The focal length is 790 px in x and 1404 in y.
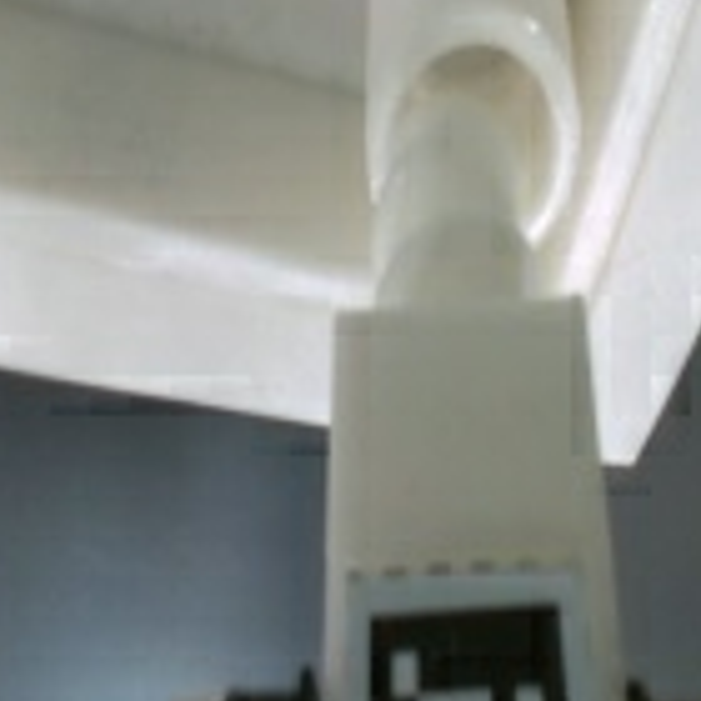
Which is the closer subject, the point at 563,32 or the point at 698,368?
the point at 563,32

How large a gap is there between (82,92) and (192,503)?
100mm

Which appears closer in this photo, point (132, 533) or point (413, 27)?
point (413, 27)

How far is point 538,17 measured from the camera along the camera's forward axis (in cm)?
11.1

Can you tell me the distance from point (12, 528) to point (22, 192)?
0.121 m

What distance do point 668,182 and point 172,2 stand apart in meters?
0.086

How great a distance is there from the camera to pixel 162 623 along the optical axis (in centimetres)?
25.9

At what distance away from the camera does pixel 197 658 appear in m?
0.270

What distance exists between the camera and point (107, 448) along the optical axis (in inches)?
8.45

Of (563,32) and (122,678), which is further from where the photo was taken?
(122,678)

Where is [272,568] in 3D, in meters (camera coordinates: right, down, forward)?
(-0.023, 0.037, 0.242)

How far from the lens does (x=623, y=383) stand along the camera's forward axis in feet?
0.479

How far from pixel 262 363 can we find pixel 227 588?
0.363 ft

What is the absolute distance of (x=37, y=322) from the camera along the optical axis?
0.143 meters

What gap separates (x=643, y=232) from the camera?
127mm

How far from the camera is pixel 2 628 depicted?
0.262 metres

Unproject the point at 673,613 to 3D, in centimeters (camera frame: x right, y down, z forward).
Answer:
(10.3, 4.7, 24.6)

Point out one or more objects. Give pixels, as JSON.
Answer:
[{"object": "leg", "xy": [463, 528]}, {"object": "round socket", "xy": [478, 87]}]
